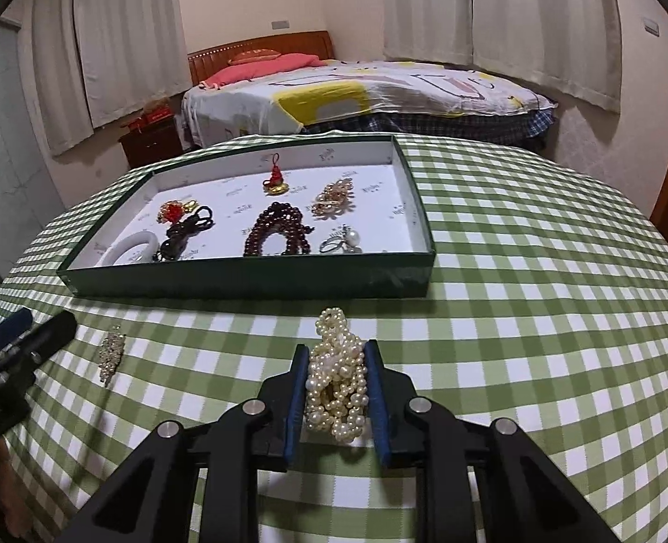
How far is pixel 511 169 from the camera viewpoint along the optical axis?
1.009ft

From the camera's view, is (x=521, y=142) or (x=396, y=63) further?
(x=396, y=63)

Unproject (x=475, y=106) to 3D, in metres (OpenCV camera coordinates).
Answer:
(0.467, -0.551, 0.745)

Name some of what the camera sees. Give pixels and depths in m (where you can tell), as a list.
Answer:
- pearl necklace [336,382]
- green tray [251,284]: 0.166 m

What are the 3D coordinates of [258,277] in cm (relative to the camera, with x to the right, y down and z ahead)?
(-4.3, 0.3, 16.1)

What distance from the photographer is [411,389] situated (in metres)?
0.081

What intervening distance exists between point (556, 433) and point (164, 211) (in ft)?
1.237

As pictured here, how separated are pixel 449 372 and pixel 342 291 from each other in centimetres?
7.6

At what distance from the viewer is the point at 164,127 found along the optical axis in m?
1.655

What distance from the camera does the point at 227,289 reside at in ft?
0.562

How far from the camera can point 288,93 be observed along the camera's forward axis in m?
0.501

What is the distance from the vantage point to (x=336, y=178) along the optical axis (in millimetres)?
293

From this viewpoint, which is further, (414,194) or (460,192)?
(460,192)

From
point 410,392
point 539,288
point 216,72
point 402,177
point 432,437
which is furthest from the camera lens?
point 216,72

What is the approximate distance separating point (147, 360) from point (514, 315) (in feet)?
0.759

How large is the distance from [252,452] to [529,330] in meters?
0.160

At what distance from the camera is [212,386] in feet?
0.443

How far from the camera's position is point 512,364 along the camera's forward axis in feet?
0.412
